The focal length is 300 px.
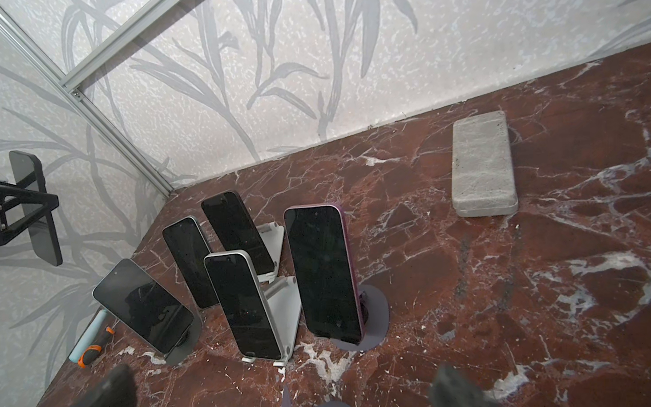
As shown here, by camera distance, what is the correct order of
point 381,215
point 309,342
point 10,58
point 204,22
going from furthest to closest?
point 10,58 > point 204,22 > point 381,215 > point 309,342

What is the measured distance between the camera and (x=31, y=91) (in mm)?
666

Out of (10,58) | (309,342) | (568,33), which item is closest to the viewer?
(309,342)

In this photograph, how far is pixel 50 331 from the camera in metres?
0.63

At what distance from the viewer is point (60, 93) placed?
0.72m

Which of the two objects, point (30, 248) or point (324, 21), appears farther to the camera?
point (30, 248)

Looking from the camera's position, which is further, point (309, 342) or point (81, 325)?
point (81, 325)

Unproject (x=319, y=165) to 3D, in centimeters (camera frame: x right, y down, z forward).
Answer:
(-1.8, -7.5, 65.4)

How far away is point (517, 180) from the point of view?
436 millimetres

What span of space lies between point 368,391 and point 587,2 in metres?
0.60

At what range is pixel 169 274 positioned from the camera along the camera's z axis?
0.63m

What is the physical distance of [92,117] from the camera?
776mm

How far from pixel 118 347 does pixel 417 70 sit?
0.78 meters

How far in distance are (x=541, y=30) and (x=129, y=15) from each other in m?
0.78

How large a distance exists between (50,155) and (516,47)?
1046 mm

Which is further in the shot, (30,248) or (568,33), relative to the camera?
(30,248)

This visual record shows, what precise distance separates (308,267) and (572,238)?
284 millimetres

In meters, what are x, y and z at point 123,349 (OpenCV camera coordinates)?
(-0.400, 0.270, 0.538)

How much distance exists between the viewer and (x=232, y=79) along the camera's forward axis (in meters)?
0.68

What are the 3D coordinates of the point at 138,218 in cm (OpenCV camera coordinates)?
(-59.9, 4.6, 87.8)

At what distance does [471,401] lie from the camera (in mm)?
82

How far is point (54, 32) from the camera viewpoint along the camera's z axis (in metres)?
0.64

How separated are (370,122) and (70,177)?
2.609ft
